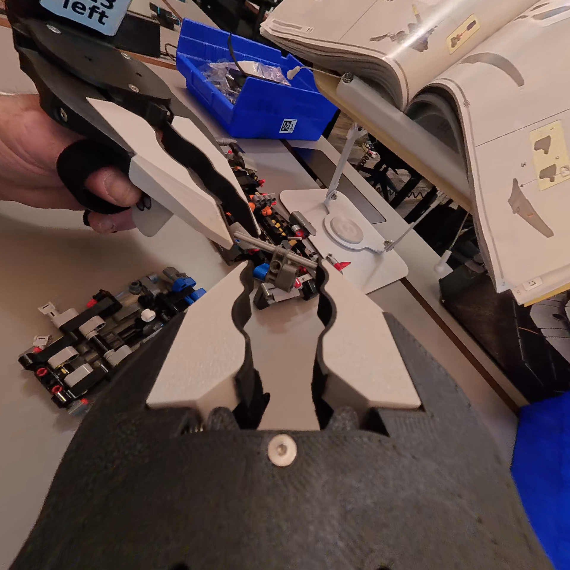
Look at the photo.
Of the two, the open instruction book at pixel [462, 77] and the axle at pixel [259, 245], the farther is the open instruction book.
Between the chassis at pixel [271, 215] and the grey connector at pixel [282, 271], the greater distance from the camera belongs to the chassis.
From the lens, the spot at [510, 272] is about 0.221 m away.
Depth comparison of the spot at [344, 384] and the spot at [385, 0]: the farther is the spot at [385, 0].
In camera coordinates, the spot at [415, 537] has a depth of 0.039 m.
